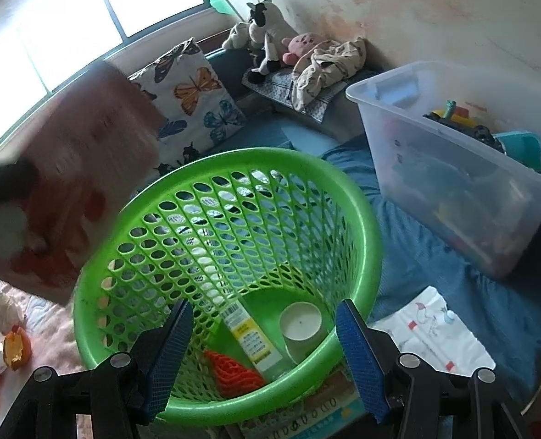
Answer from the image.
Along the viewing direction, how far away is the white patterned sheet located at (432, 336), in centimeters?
35.9 centimeters from the camera.
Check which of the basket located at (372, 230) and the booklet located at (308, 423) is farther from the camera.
The booklet is farther.
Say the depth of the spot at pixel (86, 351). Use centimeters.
Its depth is about 16.6 centimeters.
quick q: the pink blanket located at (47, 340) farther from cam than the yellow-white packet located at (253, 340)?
no
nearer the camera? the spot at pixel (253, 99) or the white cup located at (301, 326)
The closer one is the white cup located at (301, 326).
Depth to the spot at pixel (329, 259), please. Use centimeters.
The spot at pixel (329, 259) sits about 29.8 centimeters away.
